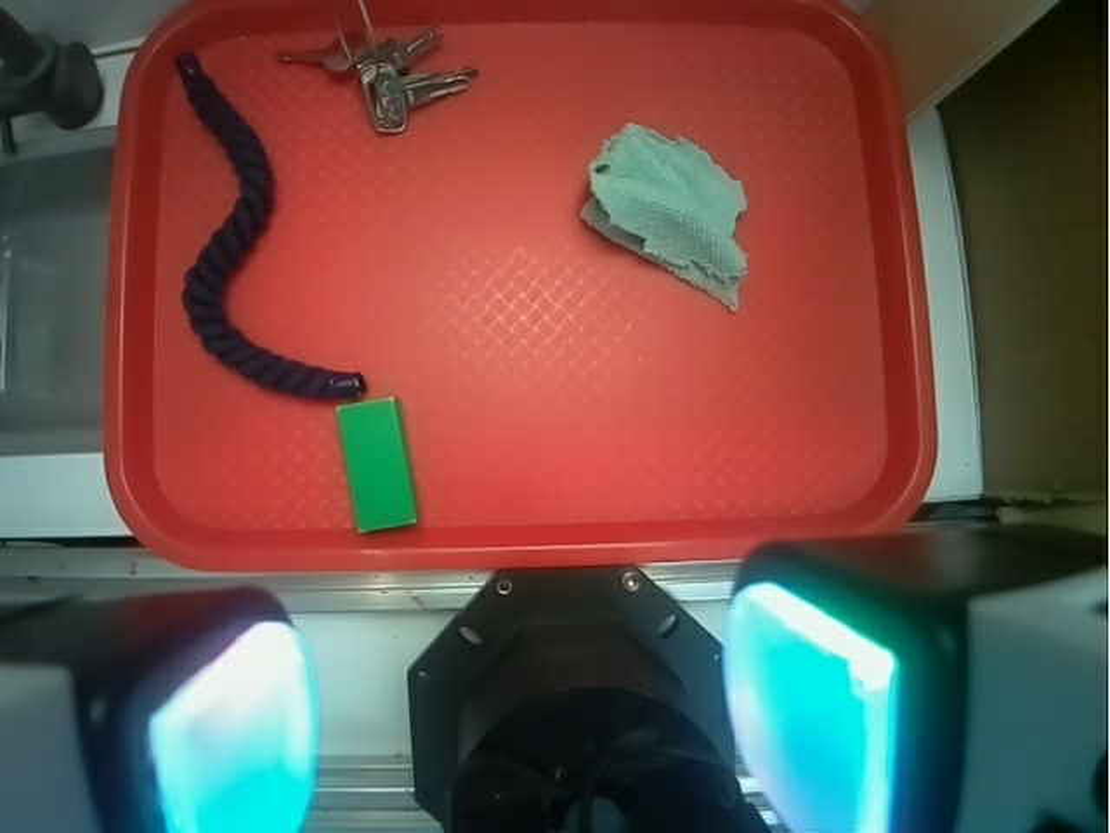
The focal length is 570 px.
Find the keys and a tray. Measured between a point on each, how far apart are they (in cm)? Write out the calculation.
Keys: at (385, 80), depth ≈ 28.3 cm
Tray: at (831, 504), depth ≈ 28.7 cm
Difference across the image ≈ 31.3 cm
Depth difference = 28.7 - 28.3 = 0.4 cm
Straight-line distance = √(difference across the image² + depth difference²) = √(31.3² + 0.4²) = 31.3 cm
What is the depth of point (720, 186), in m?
0.285
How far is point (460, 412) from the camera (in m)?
0.284
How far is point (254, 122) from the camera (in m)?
0.288
